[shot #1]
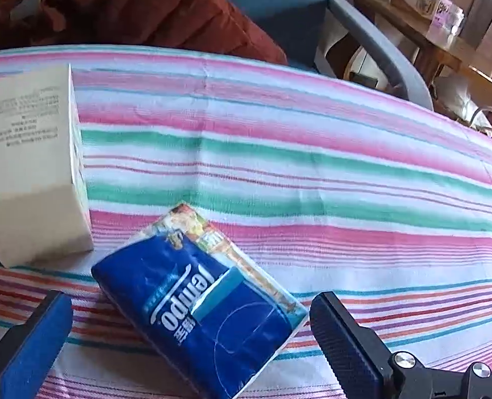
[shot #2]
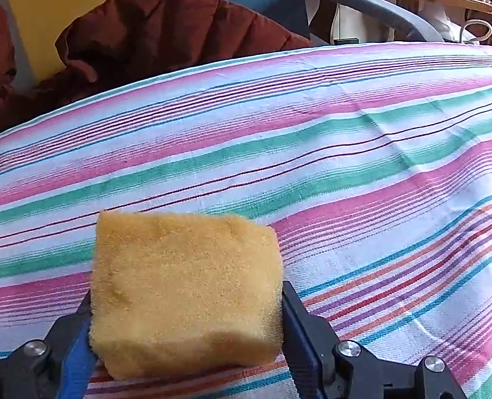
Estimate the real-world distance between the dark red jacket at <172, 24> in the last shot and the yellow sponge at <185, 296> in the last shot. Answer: 15.4 inches.
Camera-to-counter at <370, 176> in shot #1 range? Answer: 8.4 inches.
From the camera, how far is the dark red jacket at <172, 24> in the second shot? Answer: 14.4 inches.
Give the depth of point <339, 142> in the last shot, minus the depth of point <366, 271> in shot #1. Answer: 1.0 inches.
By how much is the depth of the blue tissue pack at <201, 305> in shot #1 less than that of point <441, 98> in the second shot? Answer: 4.8 inches.
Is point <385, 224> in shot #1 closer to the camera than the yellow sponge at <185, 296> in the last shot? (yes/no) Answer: No.
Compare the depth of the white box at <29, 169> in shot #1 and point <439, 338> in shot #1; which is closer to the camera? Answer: The white box at <29, 169> in shot #1.
